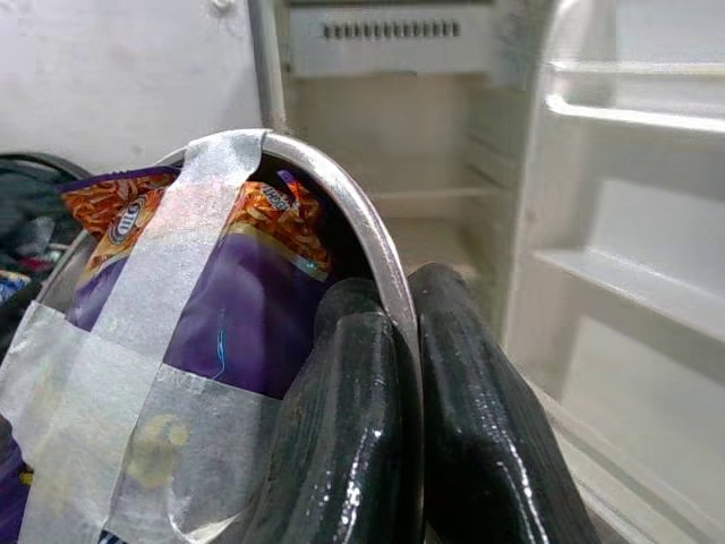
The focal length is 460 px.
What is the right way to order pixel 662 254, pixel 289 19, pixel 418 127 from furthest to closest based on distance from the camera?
pixel 418 127 → pixel 289 19 → pixel 662 254

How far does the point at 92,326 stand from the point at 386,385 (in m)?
0.088

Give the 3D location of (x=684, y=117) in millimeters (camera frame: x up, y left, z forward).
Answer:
(135, -294, 411)

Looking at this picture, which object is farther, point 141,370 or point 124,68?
point 124,68

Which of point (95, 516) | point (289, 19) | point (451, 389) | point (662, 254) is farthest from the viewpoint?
point (289, 19)

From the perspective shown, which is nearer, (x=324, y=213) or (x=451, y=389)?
(x=451, y=389)

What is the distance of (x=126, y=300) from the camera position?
0.364ft

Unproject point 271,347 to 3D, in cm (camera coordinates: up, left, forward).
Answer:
(-1.8, 2.0, 10.3)

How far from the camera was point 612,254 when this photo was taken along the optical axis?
1.857 ft

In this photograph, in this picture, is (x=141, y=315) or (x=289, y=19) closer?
(x=141, y=315)

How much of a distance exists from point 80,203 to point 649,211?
553 mm

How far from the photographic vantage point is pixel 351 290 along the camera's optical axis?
0.097 m

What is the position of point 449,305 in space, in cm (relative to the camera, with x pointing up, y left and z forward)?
(-0.7, -1.5, 7.9)

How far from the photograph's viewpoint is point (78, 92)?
102.9 cm

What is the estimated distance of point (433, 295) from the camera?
84 millimetres

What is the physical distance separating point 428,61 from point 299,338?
2.288 ft

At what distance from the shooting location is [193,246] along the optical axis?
10.9cm

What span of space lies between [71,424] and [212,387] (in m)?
0.037

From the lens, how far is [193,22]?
0.969 m

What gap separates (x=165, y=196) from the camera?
0.404ft

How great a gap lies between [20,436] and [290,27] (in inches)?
27.40

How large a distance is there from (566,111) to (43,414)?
1.789ft

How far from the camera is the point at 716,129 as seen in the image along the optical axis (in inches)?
15.40
